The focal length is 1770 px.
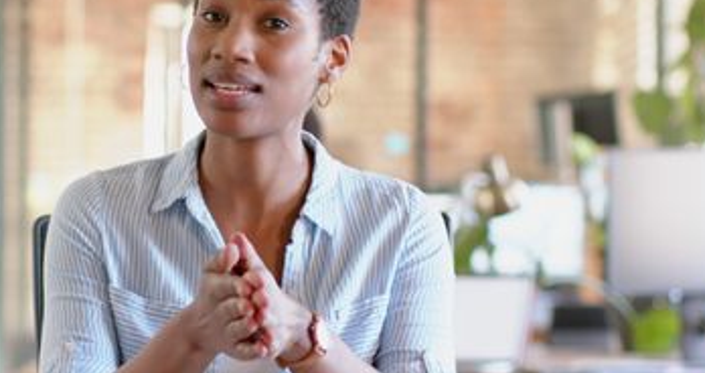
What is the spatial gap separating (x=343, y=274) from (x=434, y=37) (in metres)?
6.40

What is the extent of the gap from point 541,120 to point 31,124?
7.94 ft

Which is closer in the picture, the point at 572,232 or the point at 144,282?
the point at 144,282

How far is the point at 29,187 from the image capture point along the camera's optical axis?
8.30m

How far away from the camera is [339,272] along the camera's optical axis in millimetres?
2084

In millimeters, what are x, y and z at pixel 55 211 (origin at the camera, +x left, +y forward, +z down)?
(358, 2113, 30)

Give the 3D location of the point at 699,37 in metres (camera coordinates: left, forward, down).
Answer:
(-1.24, 6.41, -0.53)

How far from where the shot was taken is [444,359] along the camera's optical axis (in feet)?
6.91

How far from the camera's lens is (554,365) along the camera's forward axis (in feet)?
13.1

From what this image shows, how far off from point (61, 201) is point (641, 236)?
7.54 ft

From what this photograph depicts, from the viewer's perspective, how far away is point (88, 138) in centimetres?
836

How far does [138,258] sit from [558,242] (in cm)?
330

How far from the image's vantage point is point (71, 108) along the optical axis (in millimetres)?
8282

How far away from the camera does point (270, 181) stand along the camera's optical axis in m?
2.14

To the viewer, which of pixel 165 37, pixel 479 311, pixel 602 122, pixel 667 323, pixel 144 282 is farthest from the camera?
pixel 165 37

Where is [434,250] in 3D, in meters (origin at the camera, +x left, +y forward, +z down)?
(-0.10, 2.15, 0.08)

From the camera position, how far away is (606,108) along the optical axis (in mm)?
6518

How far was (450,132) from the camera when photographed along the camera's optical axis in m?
8.44

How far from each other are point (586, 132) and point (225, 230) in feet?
15.1

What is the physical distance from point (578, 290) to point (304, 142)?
17.6 feet

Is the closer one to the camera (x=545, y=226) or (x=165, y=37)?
(x=545, y=226)

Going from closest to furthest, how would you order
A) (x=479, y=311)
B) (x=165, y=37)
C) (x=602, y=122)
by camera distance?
(x=479, y=311), (x=602, y=122), (x=165, y=37)

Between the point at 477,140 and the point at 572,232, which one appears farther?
the point at 477,140
